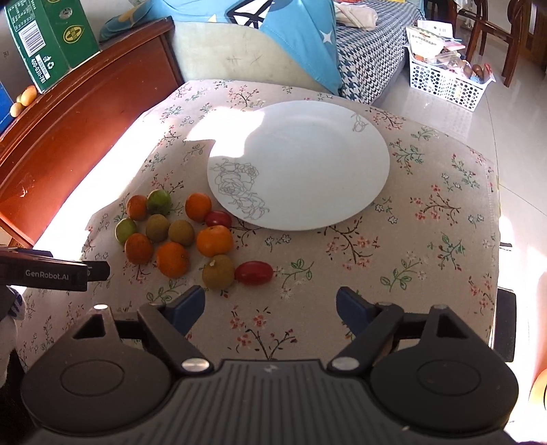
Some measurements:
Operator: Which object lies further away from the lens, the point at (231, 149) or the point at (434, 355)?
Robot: The point at (231, 149)
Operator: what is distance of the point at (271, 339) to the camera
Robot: 188mm
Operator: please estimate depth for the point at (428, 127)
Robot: 281mm
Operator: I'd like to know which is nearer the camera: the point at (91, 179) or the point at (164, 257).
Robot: The point at (164, 257)
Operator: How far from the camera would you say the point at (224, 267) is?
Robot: 205mm
